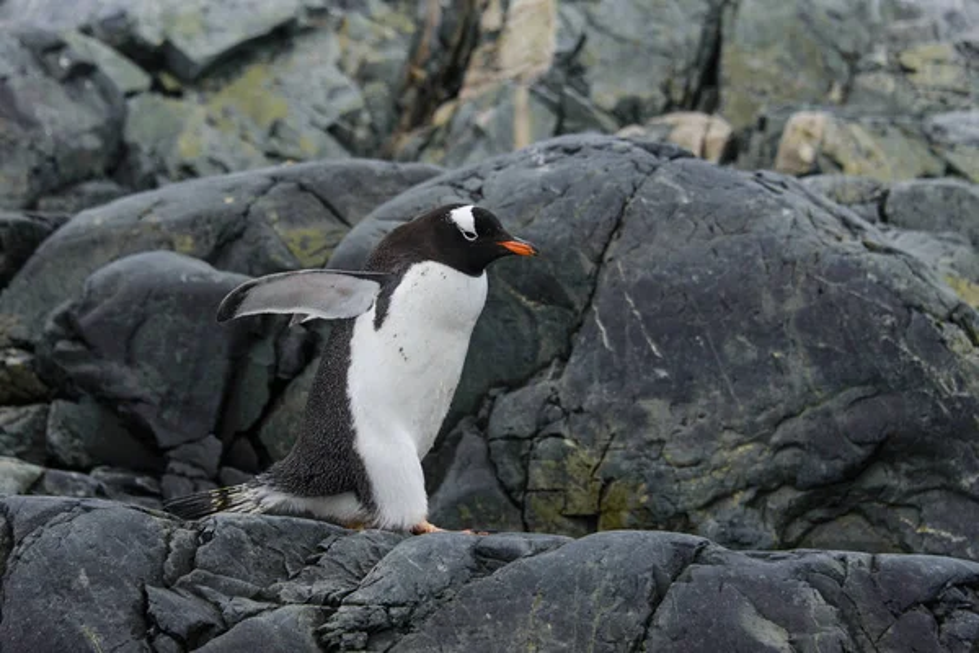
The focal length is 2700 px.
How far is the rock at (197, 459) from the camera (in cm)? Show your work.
Endpoints: (166, 455), (221, 454)
Real size ≈ 31.1 cm
Apparent size = √((221 - 166)² + (455 - 454)²) = 55 px
Depth = focal length × real size / apparent size = 2700 × 31.1 / 55 = 1526.7 cm
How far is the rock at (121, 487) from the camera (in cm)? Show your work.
Endpoints: (90, 476), (161, 492)
Real size ≈ 39.9 cm
Apparent size = √((161 - 90)² + (492 - 476)²) = 73 px
Depth = focal length × real size / apparent size = 2700 × 39.9 / 73 = 1475.8 cm
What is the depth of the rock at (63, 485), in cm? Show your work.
Endpoints: (30, 489), (106, 495)
Real size ≈ 37.1 cm
Apparent size = √((106 - 30)² + (495 - 489)²) = 76 px
Depth = focal length × real size / apparent size = 2700 × 37.1 / 76 = 1318.0 cm
